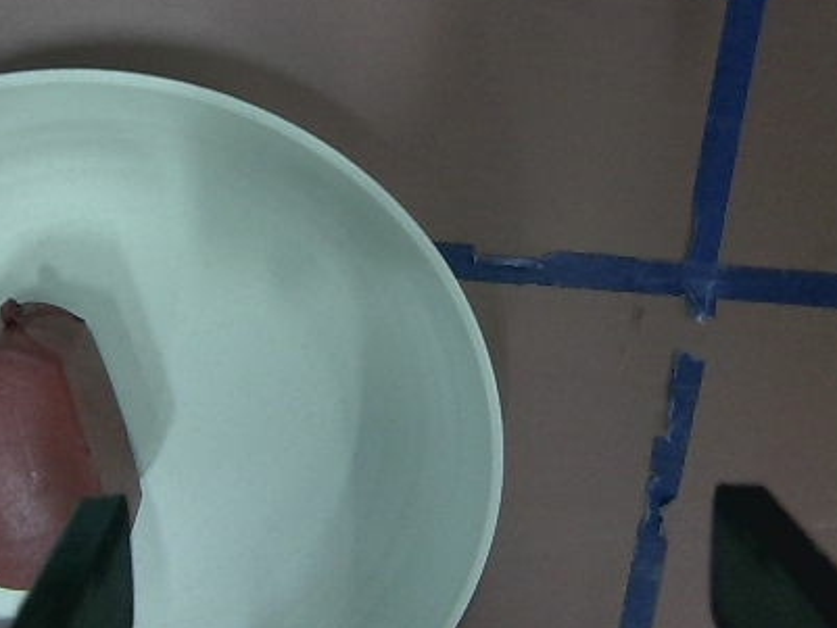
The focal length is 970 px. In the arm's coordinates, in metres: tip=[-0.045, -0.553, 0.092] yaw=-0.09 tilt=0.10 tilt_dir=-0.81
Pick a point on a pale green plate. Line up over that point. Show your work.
Pale green plate: at (289, 341)
Spot straight below the gripper: (364, 334)
Error right in the image ≈ -0.019 m
Error up in the image ≈ -0.003 m
Image right, in the arm's axes = (cos(yaw), sin(yaw)) = (cos(-0.09), sin(-0.09)) = (0.996, -0.090)
Image up, in the arm's axes = (-sin(yaw), cos(yaw)) = (0.090, 0.996)
Move = error right * image right + error up * image up = -0.019 * (0.996, -0.090) + (-0.003) * (0.090, 0.996) = (-0.019, -0.001) m
Goal = tip + move = (-0.045, -0.553) + (-0.019, -0.001) = (-0.064, -0.554) m
Distance to move = sqrt((-0.019)^2 + (-0.001)^2) = 0.019 m
Lined up to begin with (within 0.02 m)? 0.019 < 0.02, so yes
